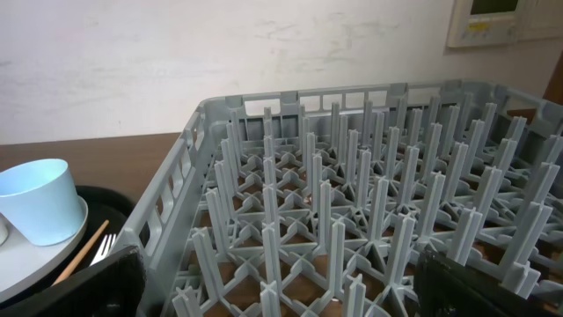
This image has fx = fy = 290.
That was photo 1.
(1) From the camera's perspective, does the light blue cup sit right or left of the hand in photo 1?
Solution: left
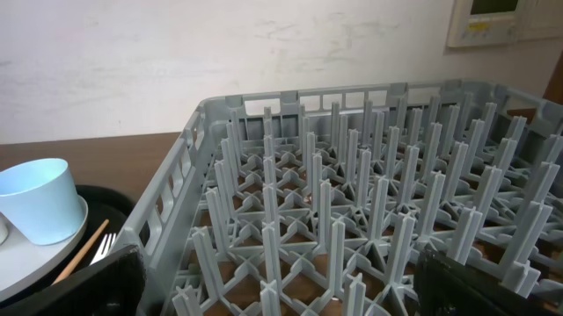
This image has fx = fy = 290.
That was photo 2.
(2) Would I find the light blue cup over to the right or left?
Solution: left
